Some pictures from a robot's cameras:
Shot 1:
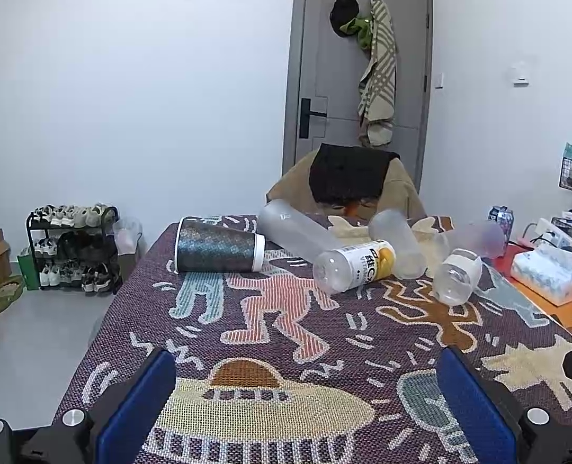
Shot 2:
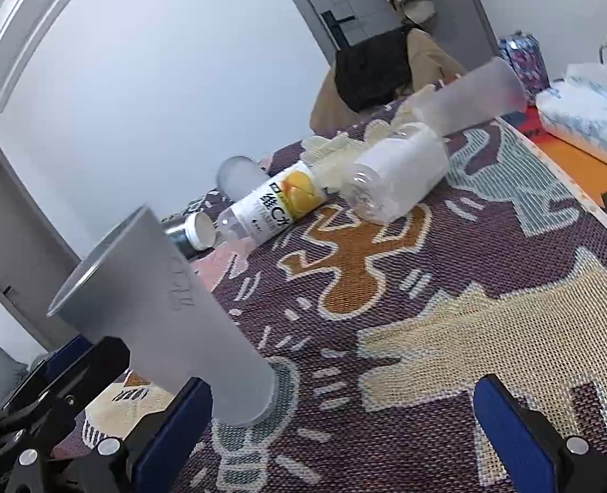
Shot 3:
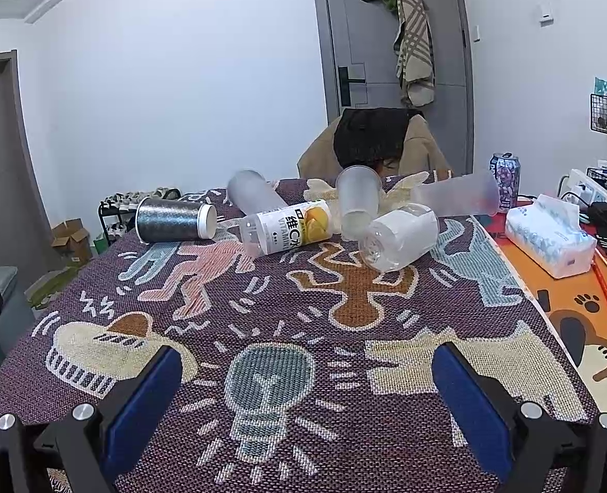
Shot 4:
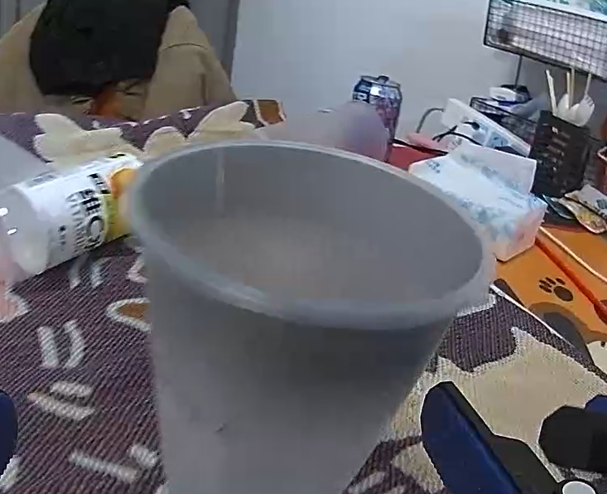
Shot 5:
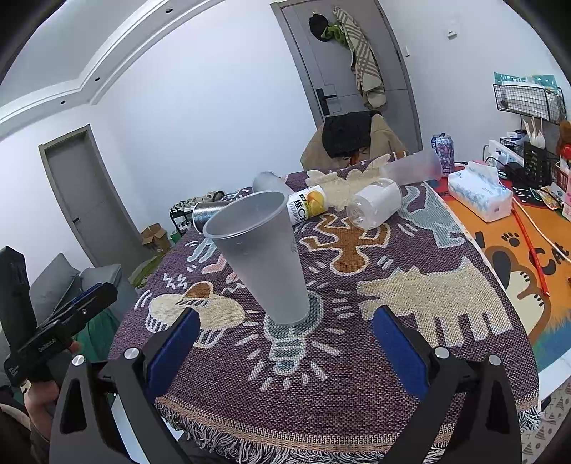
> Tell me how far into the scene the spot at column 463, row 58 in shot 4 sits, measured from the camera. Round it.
107 centimetres
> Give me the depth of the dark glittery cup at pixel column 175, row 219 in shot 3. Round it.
51 centimetres
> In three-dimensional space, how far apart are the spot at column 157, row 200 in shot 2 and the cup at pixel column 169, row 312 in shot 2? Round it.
228 centimetres
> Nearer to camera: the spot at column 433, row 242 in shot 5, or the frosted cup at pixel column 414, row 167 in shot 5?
the spot at column 433, row 242 in shot 5
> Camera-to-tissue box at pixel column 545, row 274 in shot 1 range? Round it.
46 centimetres
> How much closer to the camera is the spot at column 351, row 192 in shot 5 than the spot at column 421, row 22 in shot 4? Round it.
62 centimetres
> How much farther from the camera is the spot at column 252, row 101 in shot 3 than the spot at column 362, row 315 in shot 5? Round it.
151 centimetres
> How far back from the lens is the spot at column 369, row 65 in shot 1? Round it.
165 centimetres
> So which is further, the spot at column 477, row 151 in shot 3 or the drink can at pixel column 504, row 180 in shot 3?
the spot at column 477, row 151 in shot 3
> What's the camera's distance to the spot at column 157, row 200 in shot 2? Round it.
218 centimetres
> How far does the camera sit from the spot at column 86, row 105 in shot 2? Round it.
178 centimetres
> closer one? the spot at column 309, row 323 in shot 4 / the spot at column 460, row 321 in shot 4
the spot at column 309, row 323 in shot 4
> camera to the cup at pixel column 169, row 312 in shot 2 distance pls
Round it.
16 centimetres
